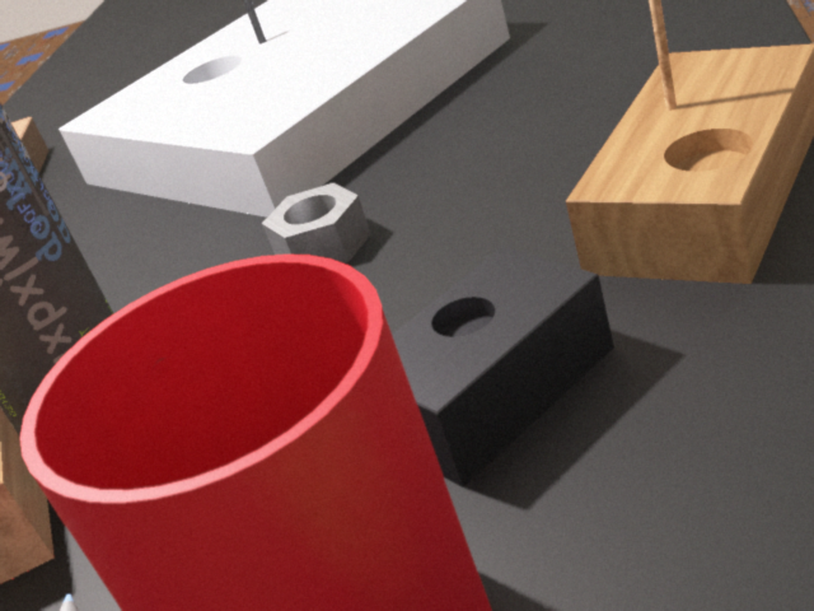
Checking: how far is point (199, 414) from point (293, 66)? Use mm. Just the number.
338
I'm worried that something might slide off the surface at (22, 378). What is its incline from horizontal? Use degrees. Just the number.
90
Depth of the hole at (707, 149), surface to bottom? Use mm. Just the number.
10
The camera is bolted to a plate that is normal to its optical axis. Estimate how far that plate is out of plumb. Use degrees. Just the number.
32
